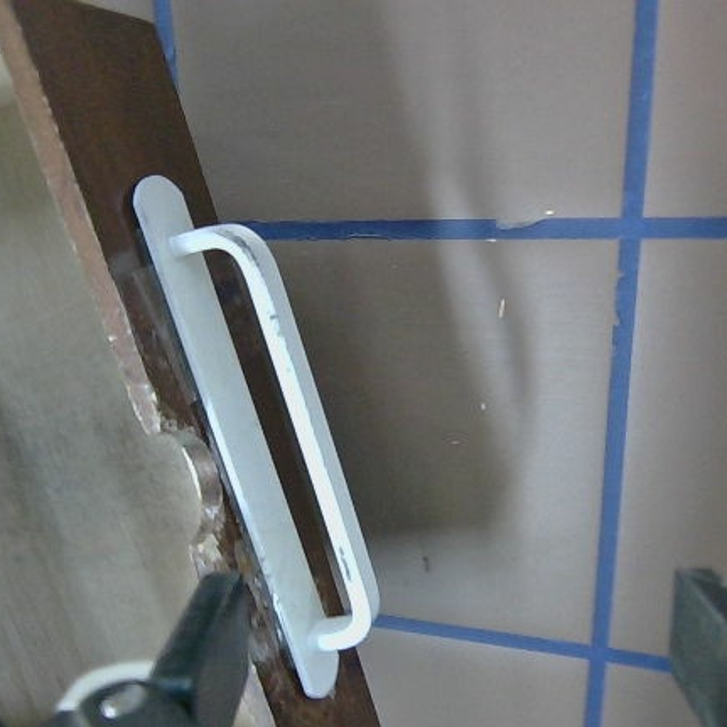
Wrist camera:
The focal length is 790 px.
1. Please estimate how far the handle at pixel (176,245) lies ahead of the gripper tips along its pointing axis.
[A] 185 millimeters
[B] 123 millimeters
[B]
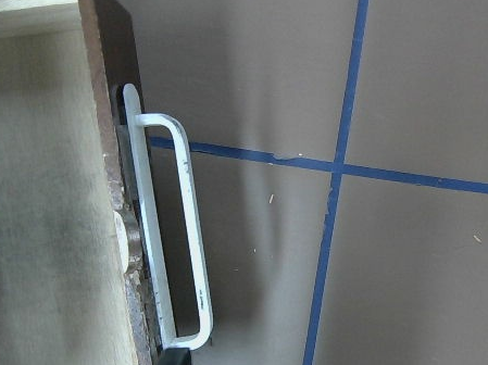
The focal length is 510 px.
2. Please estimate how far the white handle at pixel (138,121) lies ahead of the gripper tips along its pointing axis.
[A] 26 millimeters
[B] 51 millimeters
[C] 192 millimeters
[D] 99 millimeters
[C]
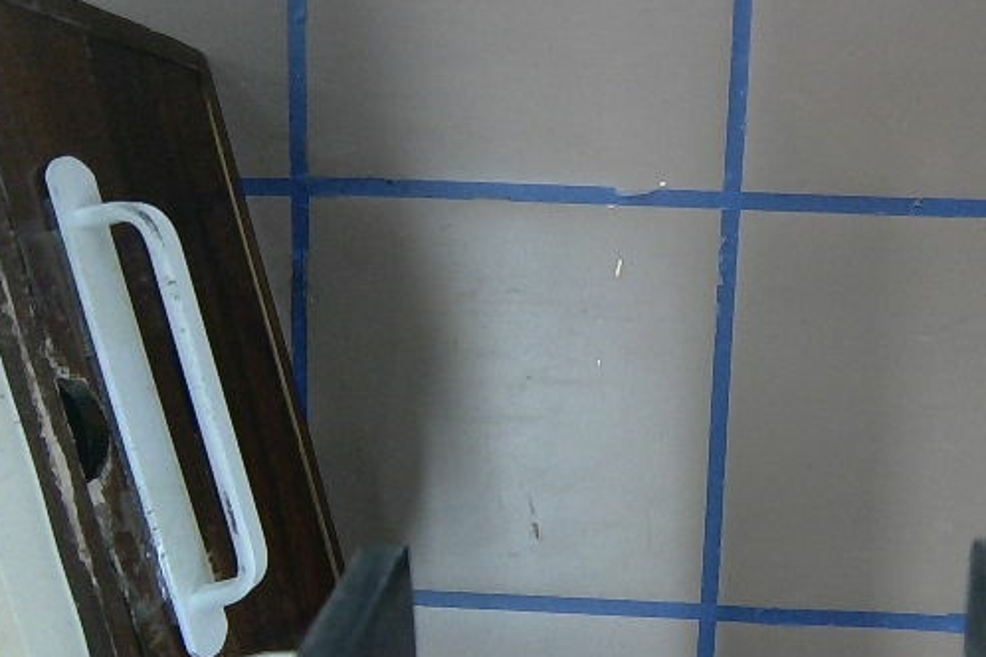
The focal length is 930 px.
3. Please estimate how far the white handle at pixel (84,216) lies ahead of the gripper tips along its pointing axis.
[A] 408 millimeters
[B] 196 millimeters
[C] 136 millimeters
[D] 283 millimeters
[B]
